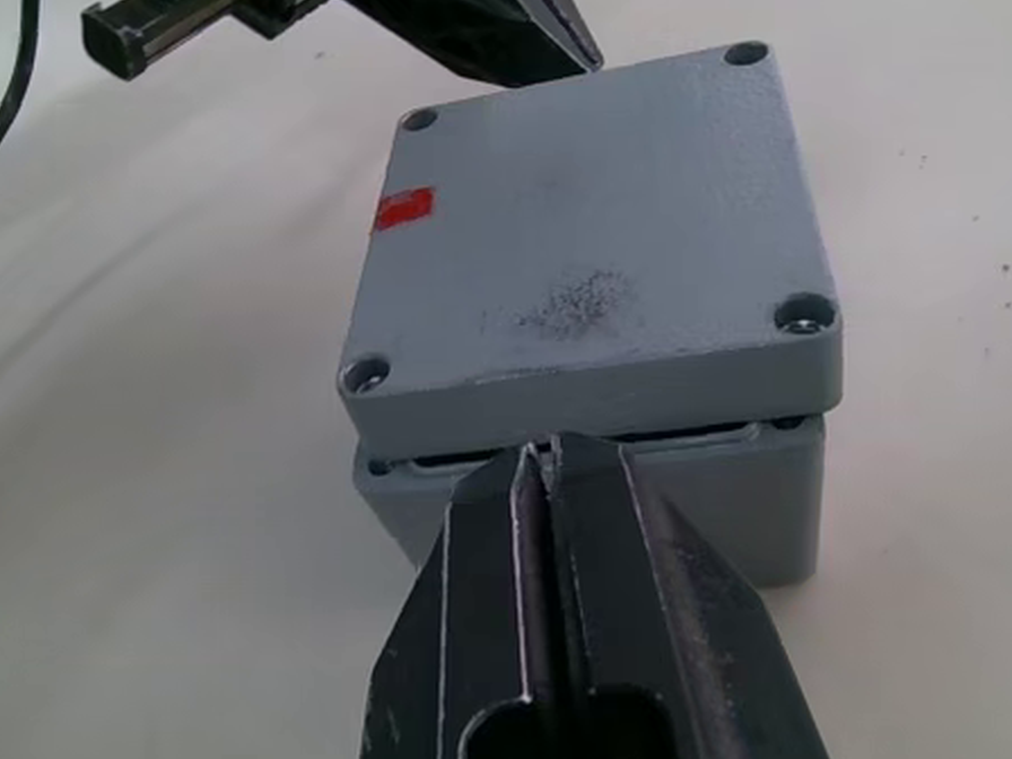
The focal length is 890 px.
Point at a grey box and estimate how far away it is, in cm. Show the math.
Position in the image: (597, 260)
Opposite edges: (359, 284), (816, 224)
Span in pixels = √((816 - 359)² + (284 - 224)²) = 461 px
Physical span ≈ 6.6 cm
Depth = focal length · physical span / span in pixels = 890 · 6.6 / 461 = 12.7 cm
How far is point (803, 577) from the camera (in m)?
0.143
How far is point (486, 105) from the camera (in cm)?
15.6
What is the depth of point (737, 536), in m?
0.132
